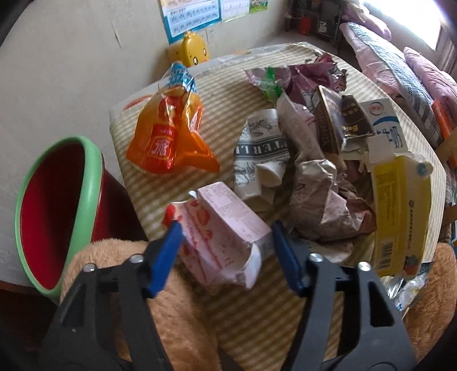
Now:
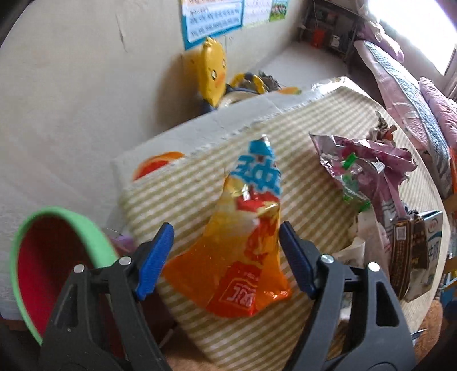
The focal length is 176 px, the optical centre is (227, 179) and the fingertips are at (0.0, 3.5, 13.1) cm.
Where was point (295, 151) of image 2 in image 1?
[233, 82]
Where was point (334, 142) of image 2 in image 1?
[265, 71]
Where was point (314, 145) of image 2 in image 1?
[247, 75]
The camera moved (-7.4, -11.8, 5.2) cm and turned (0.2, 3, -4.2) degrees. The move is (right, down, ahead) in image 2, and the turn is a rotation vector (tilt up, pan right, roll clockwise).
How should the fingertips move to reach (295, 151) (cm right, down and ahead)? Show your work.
In image 1: (233, 82)
Lens distortion: too large to triangulate
Estimated depth ≈ 19.8 cm
Right of the camera ≈ 8.1 cm
Down from the camera ≈ -3.4 cm
From the fingertips = (right, down, depth) − fingertips = (8.1, -3.4, 19.8) − (0.0, 3.5, 13.1) = (8.1, -6.9, 6.7) cm
Between the fingers? no
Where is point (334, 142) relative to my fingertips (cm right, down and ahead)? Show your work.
In image 1: (265, 71)
Lens distortion: too large to triangulate
Estimated depth ≈ 17.4 cm
Right of the camera ≈ 12.4 cm
Down from the camera ≈ -4.2 cm
From the fingertips = (right, down, depth) − fingertips = (12.4, -4.2, 17.4) − (0.0, 3.5, 13.1) = (12.4, -7.7, 4.3) cm
Between the fingers? no
